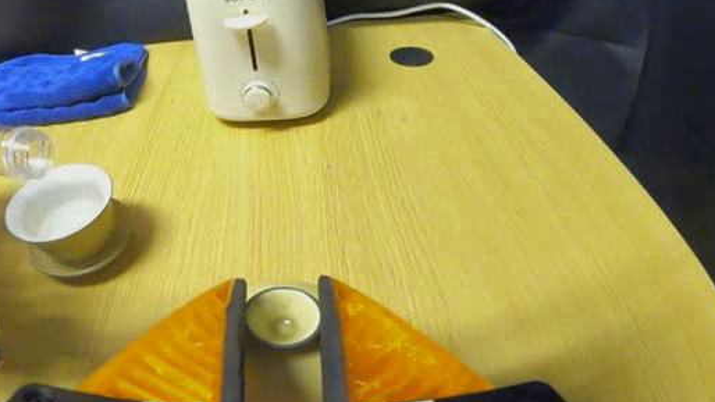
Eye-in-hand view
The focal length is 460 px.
distance camera to the spot at pixel column 408, row 399:
0.094 m
distant one of the spot at pixel column 281, row 217, the spot at pixel column 120, row 283:
the spot at pixel column 281, row 217
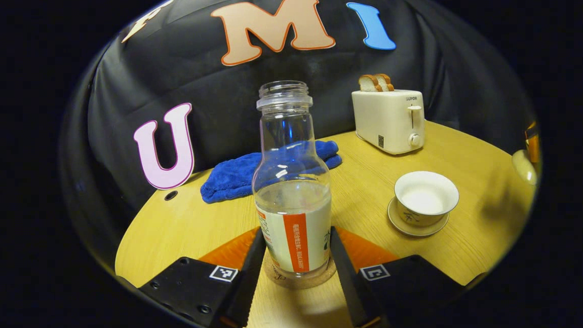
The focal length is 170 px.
distance camera to the spot at pixel column 423, row 239:
0.129 m
distant one of the spot at pixel column 259, row 77, the spot at pixel column 201, row 213:
the spot at pixel column 259, row 77
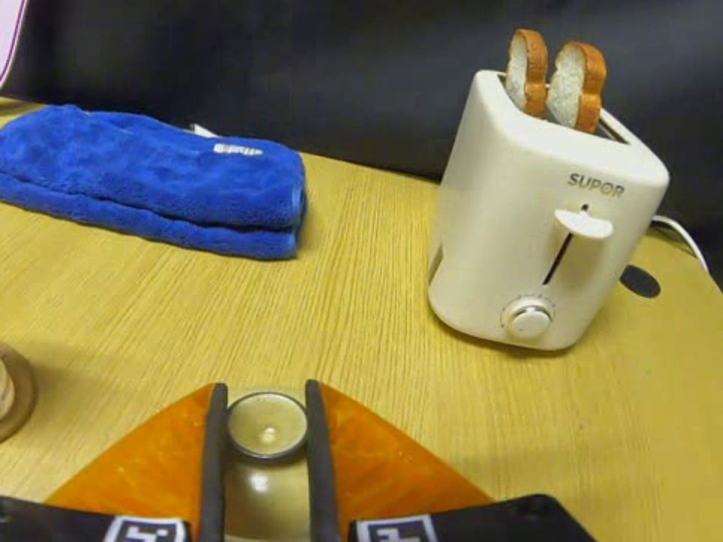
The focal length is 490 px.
distance camera to the spot at pixel column 307, row 270:
0.386 m
distant one of the spot at pixel column 437, row 256, the spot at pixel column 434, row 144:
the spot at pixel column 434, row 144
